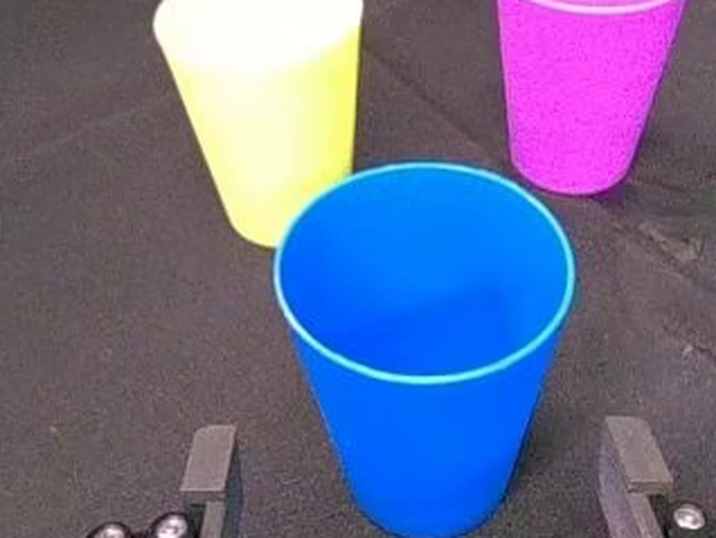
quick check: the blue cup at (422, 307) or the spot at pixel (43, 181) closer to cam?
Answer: The blue cup at (422, 307)
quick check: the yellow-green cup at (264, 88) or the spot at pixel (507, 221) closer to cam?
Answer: The spot at pixel (507, 221)
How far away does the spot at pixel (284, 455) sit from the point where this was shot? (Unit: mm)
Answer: 254 mm
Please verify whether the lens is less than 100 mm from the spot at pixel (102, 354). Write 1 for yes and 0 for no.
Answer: 0
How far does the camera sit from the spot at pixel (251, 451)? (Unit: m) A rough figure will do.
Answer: 0.26 m
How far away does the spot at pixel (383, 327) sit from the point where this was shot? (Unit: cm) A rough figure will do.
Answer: 24 cm
